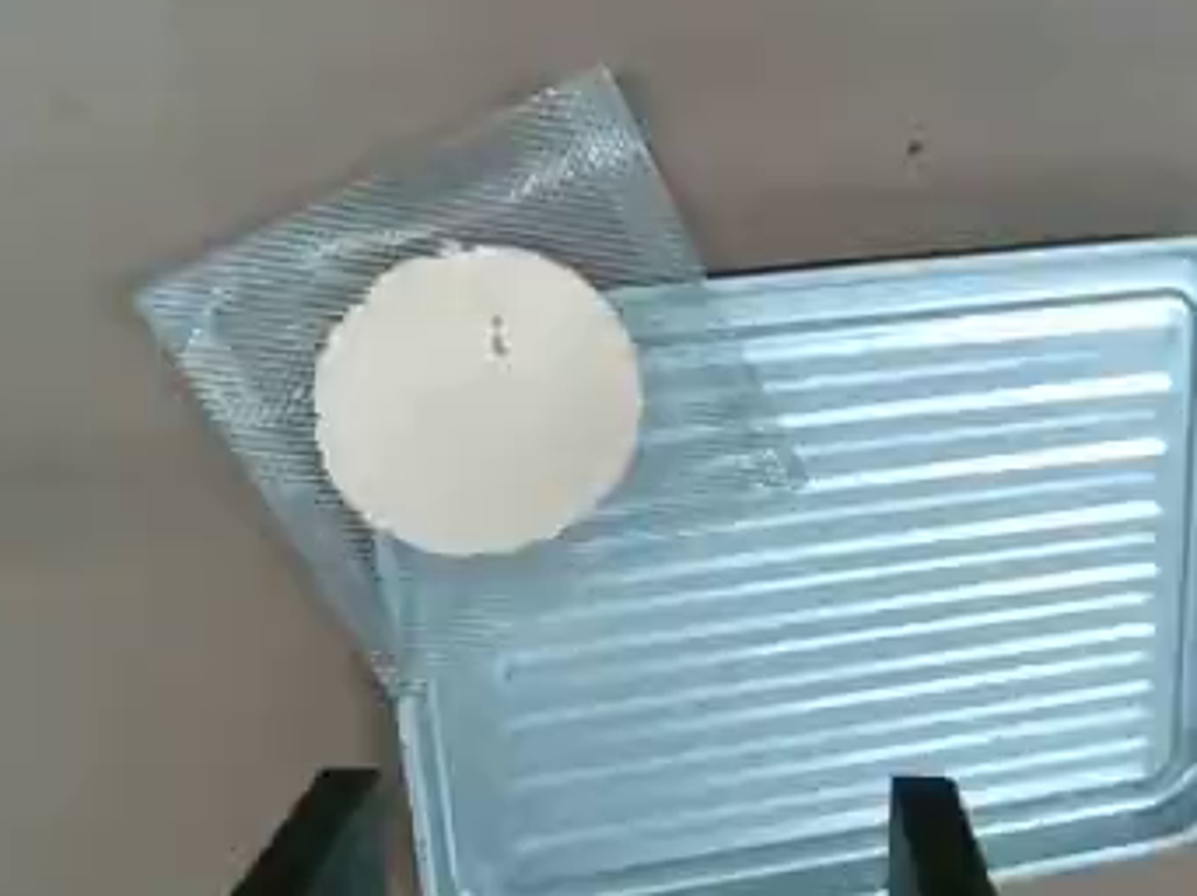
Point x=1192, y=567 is 0.0 centimetres above the work surface.
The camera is 35.6 centimetres above the work surface.
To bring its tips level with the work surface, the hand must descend 22.0 centimetres.
